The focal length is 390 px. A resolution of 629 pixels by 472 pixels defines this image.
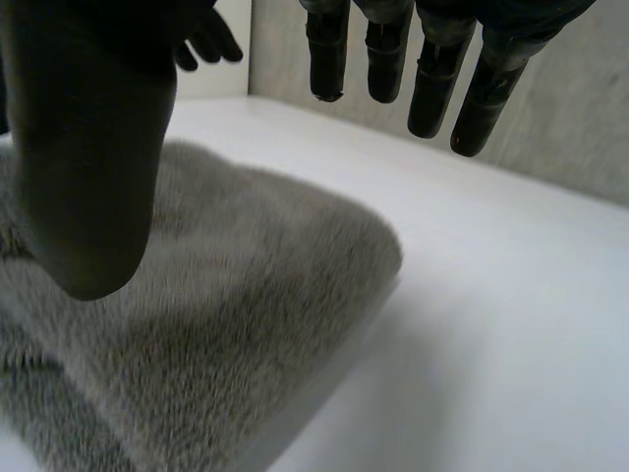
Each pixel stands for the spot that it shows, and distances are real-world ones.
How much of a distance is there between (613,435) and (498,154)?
1.519 ft

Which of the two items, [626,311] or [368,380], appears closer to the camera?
[368,380]

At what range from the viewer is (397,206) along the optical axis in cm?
45.8

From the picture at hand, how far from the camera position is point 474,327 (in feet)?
0.931

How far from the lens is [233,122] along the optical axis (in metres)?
0.684

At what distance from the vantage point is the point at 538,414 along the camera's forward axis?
0.741ft

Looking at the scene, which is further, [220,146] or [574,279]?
[220,146]

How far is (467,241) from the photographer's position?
39.9 cm

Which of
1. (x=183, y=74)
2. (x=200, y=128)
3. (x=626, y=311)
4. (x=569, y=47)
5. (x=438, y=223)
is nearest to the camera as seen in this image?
(x=626, y=311)

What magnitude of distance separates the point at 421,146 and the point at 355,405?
535mm

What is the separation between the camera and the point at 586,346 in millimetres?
276

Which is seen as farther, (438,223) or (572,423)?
(438,223)

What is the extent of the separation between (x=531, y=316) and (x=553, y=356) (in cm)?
4.1

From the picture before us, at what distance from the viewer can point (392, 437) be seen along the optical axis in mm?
206

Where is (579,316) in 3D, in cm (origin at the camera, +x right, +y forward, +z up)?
(21.5, 30.7, -6.7)

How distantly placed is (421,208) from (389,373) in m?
0.259

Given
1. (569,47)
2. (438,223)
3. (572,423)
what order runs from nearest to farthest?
(572,423)
(438,223)
(569,47)

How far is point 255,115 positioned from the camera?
0.738 meters

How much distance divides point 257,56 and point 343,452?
84.2 centimetres

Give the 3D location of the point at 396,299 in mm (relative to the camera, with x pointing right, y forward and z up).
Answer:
(67, 305, -52)

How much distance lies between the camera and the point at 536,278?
1.146ft

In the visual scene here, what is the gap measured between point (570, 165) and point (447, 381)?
45.5cm

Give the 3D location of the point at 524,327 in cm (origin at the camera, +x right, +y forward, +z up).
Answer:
(16.0, 28.9, -7.1)
